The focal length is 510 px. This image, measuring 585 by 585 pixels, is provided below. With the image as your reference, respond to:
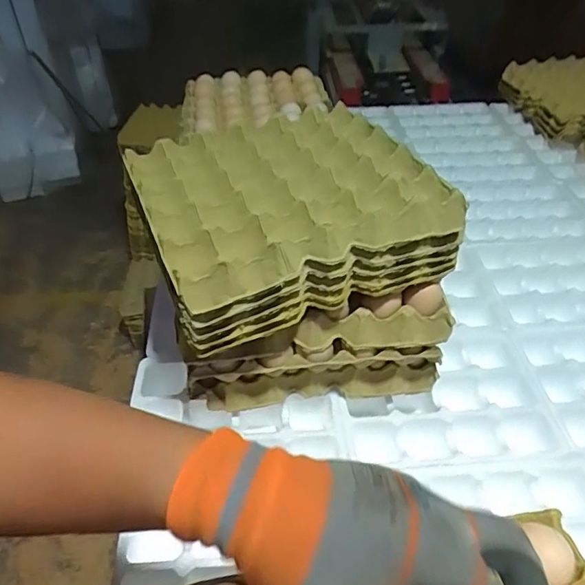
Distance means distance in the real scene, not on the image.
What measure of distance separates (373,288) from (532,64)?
0.93 m

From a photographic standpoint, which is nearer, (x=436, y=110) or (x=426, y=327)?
(x=426, y=327)

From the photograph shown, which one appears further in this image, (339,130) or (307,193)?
(339,130)

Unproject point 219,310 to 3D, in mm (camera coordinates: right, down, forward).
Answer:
(-63, 15, 439)

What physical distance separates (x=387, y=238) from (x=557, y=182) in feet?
2.10

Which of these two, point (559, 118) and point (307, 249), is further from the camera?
point (559, 118)

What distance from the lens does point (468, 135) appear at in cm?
108.0

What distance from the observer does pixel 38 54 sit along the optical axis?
2285mm

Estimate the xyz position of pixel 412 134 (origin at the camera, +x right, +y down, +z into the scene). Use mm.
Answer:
(252, -331, 1070)

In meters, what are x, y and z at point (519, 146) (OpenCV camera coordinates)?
(0.468, -0.301, 1.049)

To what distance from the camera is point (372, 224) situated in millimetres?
467

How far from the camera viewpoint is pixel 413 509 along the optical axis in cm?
21.4

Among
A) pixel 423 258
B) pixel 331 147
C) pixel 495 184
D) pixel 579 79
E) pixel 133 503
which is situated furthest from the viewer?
pixel 579 79

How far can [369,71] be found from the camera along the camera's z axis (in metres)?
1.66

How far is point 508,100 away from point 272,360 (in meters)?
0.95

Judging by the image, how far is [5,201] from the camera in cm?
213.7

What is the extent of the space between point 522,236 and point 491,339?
0.25 meters

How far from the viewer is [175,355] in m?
0.63

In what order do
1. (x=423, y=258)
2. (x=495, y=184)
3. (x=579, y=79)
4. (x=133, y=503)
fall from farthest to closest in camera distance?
(x=579, y=79) > (x=495, y=184) > (x=423, y=258) > (x=133, y=503)

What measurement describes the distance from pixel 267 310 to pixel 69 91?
7.511 feet

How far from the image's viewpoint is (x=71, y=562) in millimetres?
1240

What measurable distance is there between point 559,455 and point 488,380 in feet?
0.37

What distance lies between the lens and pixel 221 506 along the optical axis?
0.686 feet
